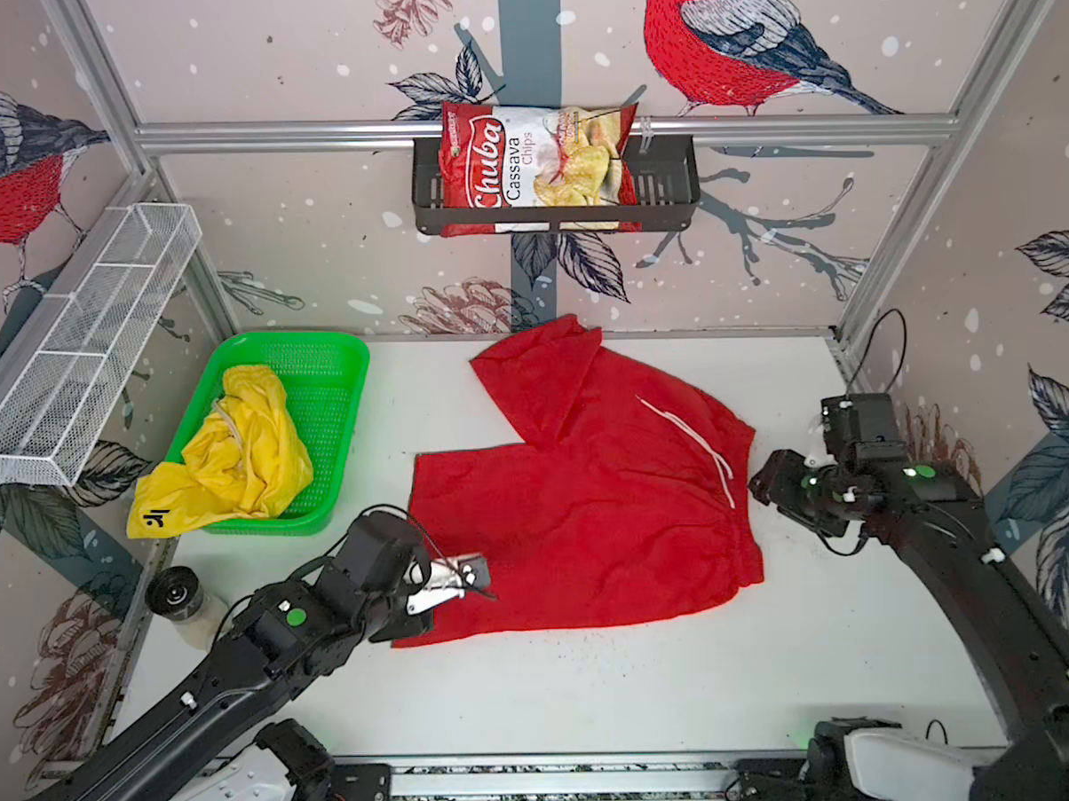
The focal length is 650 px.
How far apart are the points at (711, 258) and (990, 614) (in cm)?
80.2
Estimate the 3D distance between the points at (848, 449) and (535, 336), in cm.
66.2
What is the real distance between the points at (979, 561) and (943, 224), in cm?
72.4
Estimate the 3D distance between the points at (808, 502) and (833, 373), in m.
0.579
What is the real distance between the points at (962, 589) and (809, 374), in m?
0.742
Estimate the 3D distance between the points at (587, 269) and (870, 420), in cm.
64.0
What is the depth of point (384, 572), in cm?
59.2
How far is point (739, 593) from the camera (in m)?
0.897
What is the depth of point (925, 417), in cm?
105.2
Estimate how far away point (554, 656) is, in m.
0.856
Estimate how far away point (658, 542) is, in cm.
92.1
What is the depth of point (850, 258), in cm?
115.3
